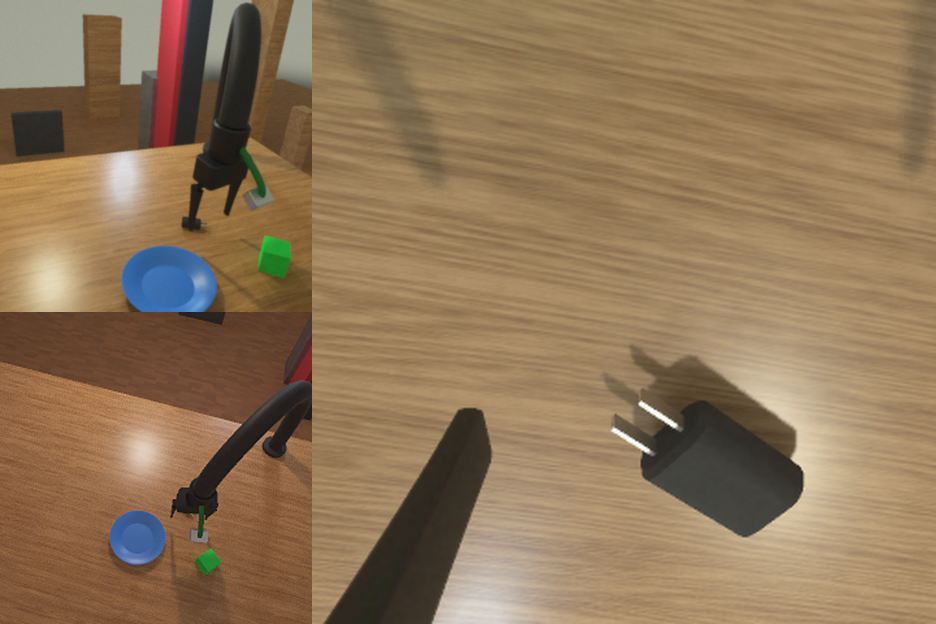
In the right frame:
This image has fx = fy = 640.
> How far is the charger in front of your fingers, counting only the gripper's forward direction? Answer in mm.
Around 30 millimetres forward.
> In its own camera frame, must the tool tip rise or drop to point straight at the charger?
Go down.
